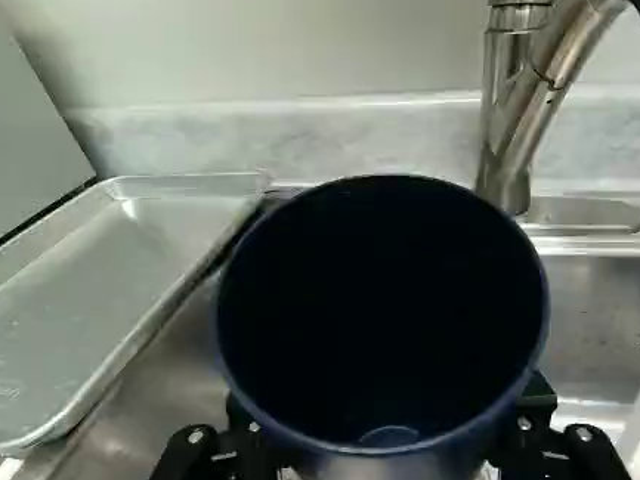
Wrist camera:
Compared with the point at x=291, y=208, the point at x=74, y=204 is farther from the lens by 0.338 m.
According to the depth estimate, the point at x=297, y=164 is 0.437 m from the camera.
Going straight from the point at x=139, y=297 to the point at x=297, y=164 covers 0.218 m.
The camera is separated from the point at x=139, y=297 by 0.325 m.
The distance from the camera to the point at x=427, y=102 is 0.361 m.
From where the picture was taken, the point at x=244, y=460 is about 0.111 m away.
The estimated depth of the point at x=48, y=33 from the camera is 0.474 m.
